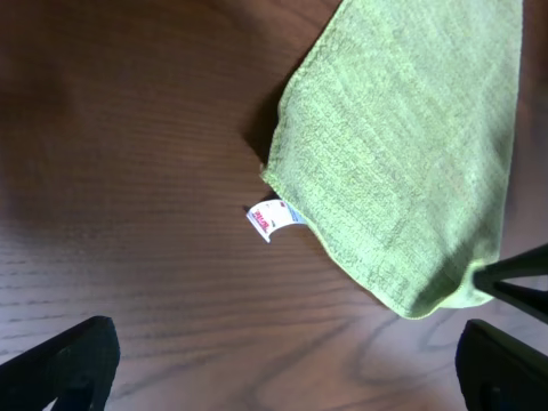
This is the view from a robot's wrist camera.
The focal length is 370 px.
What depth would a depth sensor at the camera report for the surface at (x=347, y=393)? A rough figure will do. 0.29 m
Please tell me the depth of the surface at (x=31, y=292) as seen from the camera. A rough figure will do. 0.16 m
Distance of the surface at (x=2, y=144) from the lens? A rough figure will do. 0.15 m
